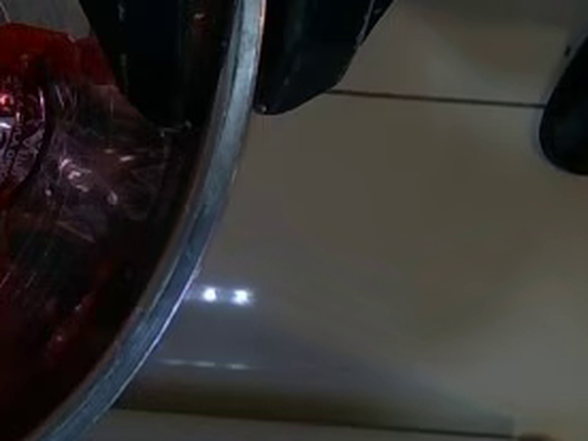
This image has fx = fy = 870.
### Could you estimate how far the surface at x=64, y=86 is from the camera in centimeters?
around 13.9 centimeters

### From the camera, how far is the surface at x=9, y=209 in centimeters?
around 14.3 centimeters

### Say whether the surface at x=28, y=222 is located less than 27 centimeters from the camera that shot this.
yep

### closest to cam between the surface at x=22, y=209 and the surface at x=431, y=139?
the surface at x=22, y=209

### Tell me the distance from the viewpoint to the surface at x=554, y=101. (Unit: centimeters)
around 65.0 centimeters

